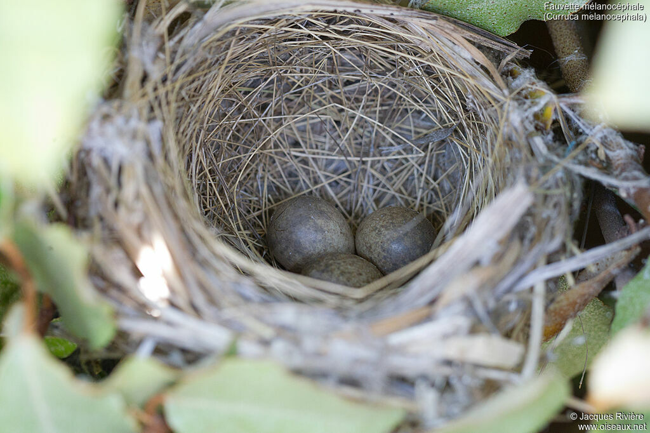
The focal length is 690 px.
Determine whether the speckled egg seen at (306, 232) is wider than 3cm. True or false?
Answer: False.
